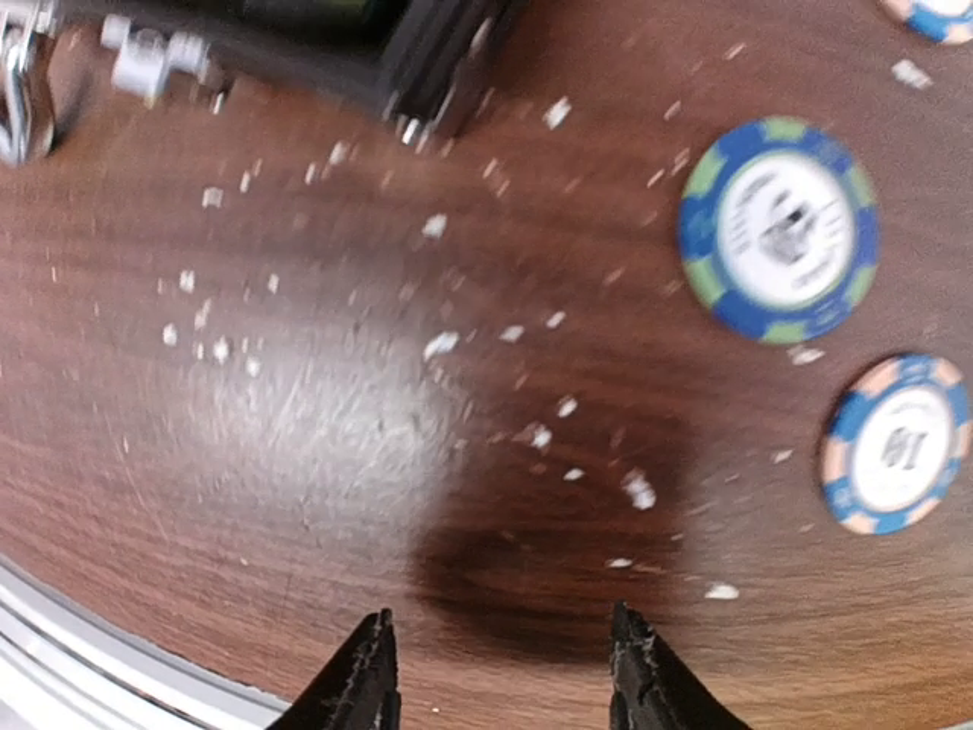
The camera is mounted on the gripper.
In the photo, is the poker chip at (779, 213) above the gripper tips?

Yes.

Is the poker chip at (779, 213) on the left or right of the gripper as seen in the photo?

Right, as far as I can tell.

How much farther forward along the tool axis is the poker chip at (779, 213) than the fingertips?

Roughly 2 cm ahead of the tips.

